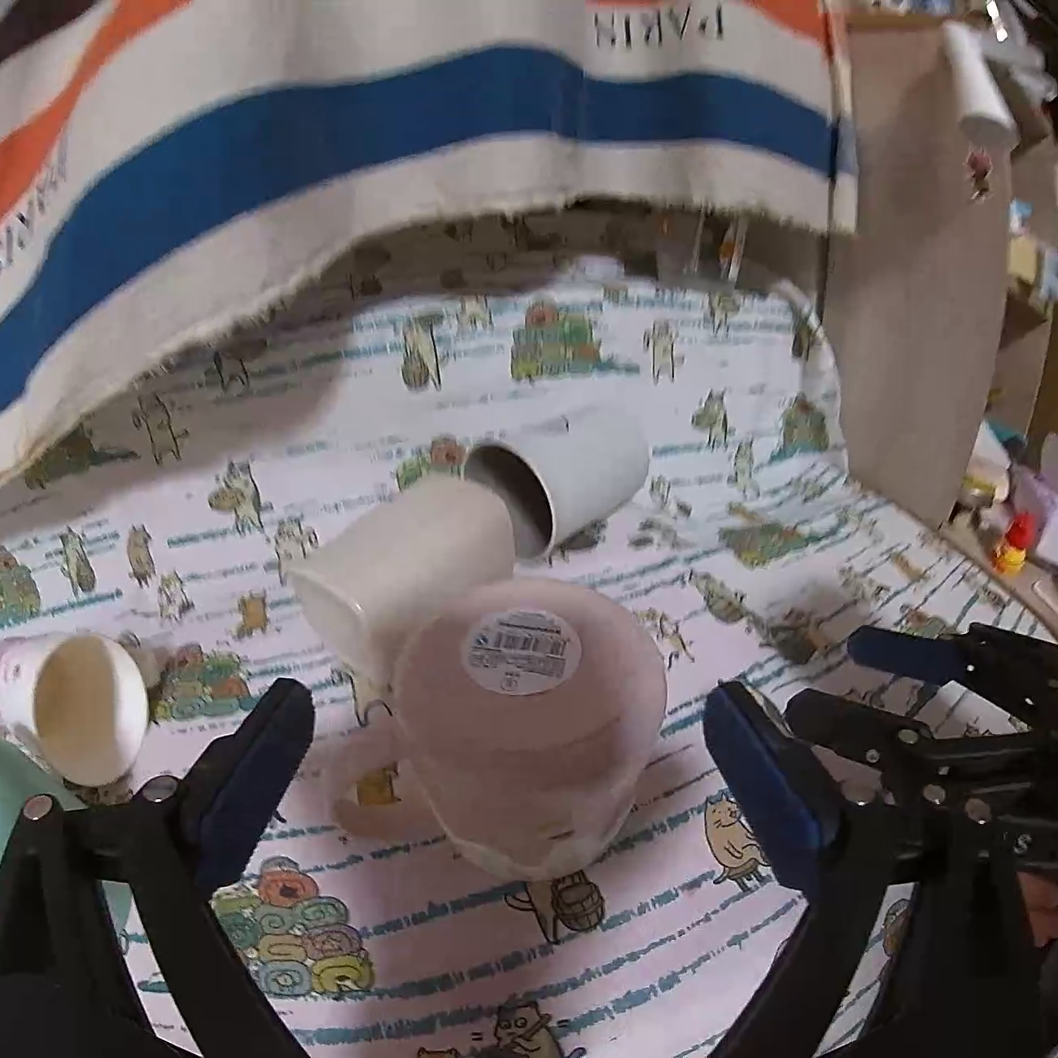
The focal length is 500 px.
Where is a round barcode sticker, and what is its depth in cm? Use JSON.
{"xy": [524, 652], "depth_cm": 14.1}
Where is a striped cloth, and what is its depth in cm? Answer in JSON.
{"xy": [264, 163], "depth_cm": 16.2}
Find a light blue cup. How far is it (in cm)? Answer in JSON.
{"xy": [573, 481], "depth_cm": 28.8}
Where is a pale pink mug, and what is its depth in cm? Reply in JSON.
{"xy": [532, 725], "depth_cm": 12.2}
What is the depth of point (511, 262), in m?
0.399
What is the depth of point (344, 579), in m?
0.214
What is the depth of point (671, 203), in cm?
31.2
